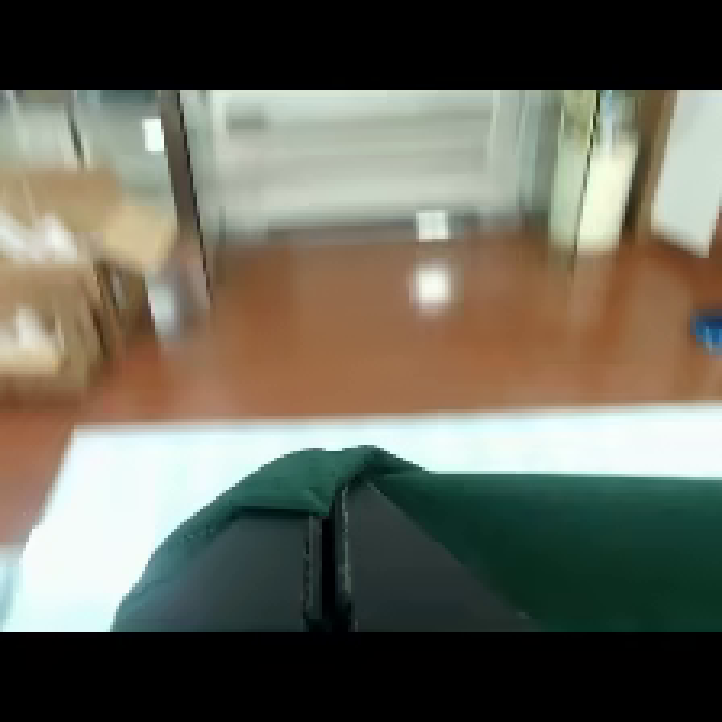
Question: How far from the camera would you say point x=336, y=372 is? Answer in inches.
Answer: I'd estimate 46.0 inches.

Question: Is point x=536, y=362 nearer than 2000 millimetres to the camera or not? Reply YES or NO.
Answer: YES

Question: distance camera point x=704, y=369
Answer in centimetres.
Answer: I'd say 113.2 centimetres.

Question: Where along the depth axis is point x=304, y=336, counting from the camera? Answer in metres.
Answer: Looks like 1.256 metres.

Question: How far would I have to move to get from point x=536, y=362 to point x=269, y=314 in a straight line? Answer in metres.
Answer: Looks like 0.453 metres.

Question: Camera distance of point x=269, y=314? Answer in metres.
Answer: The camera is 1.324 metres from point x=269, y=314.

